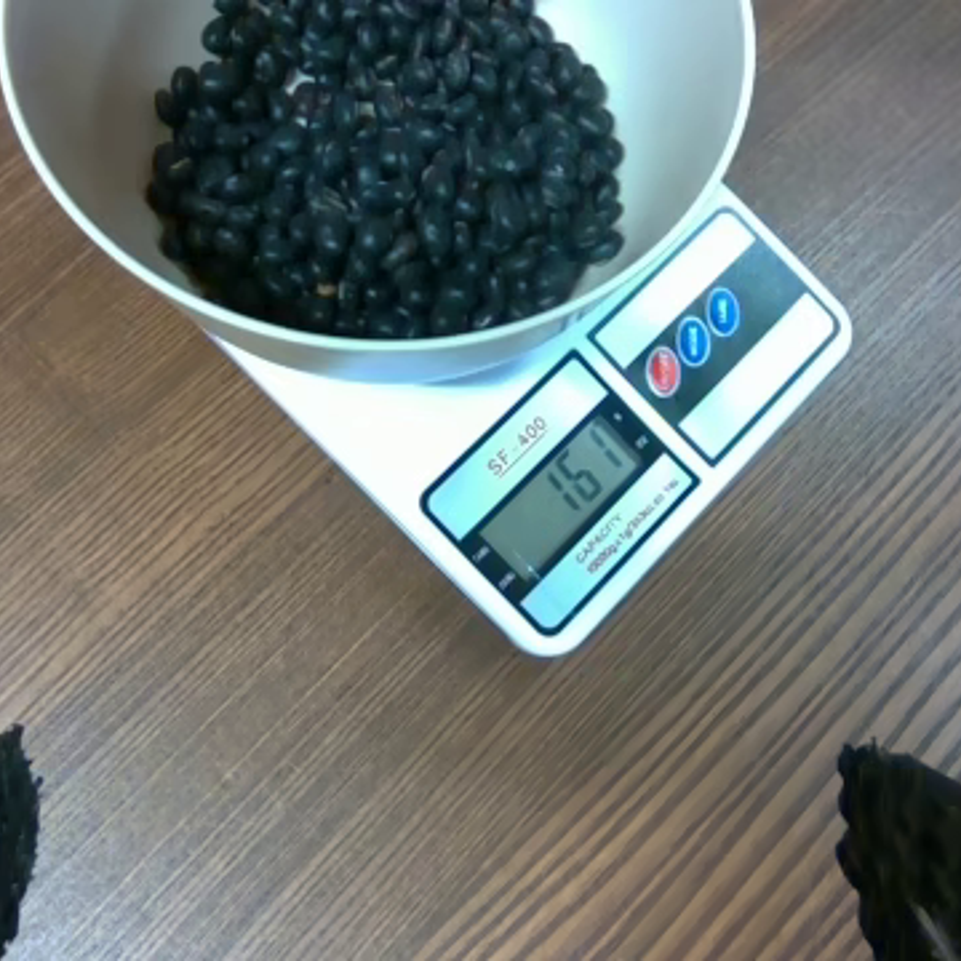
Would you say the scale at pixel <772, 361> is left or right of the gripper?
right
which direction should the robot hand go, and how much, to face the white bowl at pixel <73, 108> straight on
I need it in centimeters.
8.9 to the left, 6.3 up
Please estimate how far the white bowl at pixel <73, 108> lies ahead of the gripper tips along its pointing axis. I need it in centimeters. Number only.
14.8
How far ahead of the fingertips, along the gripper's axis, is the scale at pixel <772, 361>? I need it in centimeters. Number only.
19.0
